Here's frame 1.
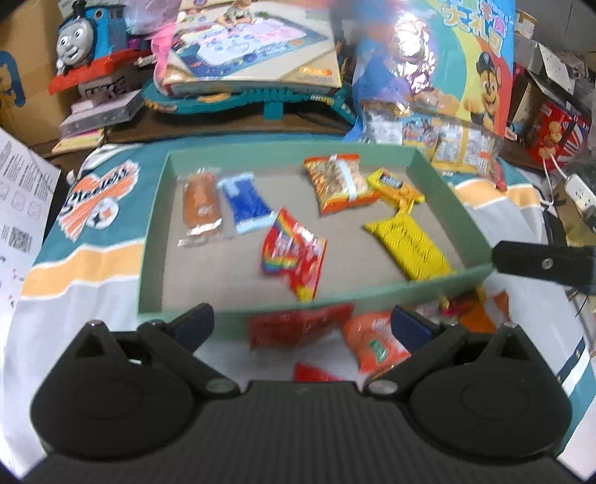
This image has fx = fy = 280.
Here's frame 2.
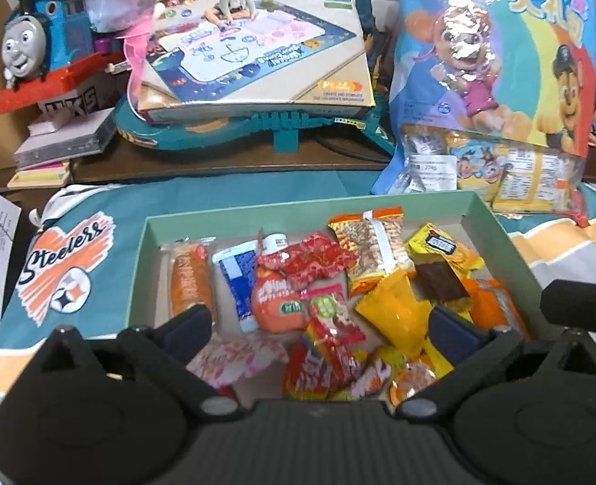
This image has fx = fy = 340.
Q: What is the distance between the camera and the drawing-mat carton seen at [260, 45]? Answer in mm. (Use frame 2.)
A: 398 mm.
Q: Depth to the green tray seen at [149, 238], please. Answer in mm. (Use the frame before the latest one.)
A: 243 mm.
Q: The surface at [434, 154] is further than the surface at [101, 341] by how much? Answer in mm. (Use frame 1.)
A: 387 mm.
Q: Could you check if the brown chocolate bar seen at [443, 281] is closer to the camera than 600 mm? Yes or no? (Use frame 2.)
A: Yes.
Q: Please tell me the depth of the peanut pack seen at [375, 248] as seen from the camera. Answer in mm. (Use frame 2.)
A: 316 mm.
